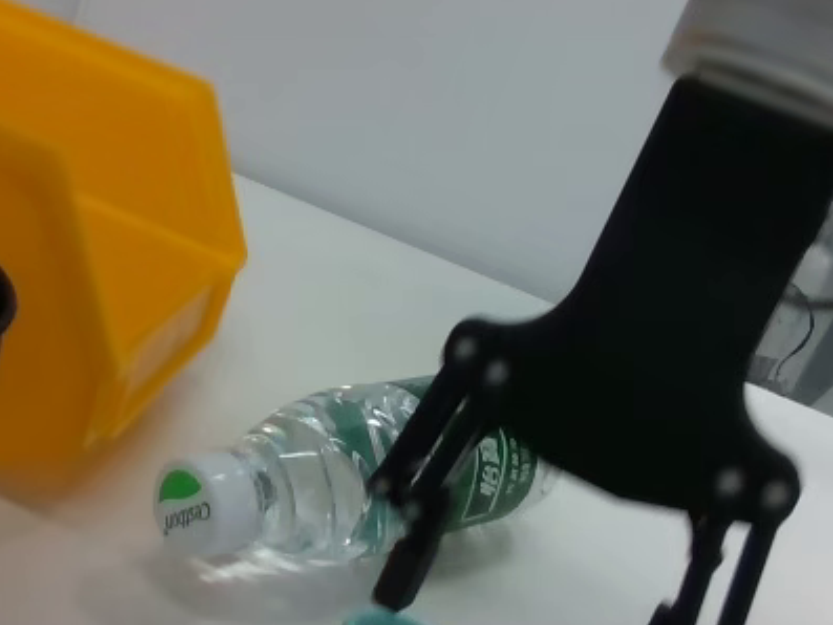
How much jaw opening does the bottle cap require? Use cm. Tell me briefly.
=> Maybe 3.2 cm.
distance camera the bottle cap
Use cm. Tell me briefly.
=> Approximately 38.4 cm.
